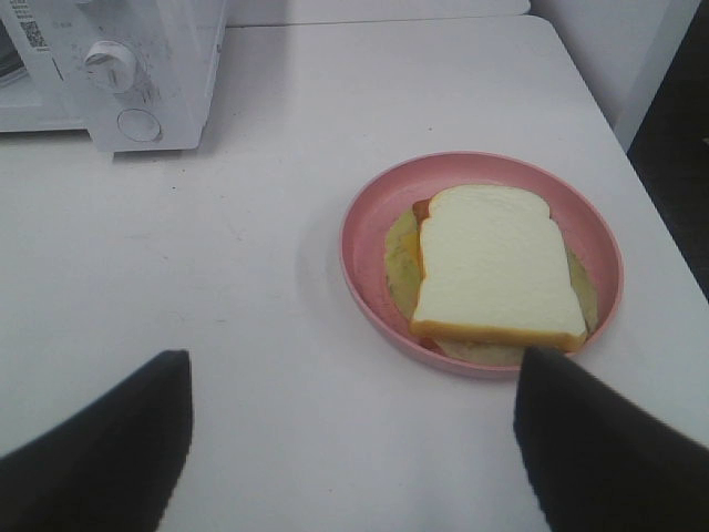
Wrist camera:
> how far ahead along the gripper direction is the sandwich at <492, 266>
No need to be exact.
25 centimetres
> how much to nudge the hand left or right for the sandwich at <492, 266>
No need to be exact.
right 10 centimetres
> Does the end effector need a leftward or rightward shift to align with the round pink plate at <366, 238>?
right
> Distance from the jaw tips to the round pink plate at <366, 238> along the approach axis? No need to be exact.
32 centimetres
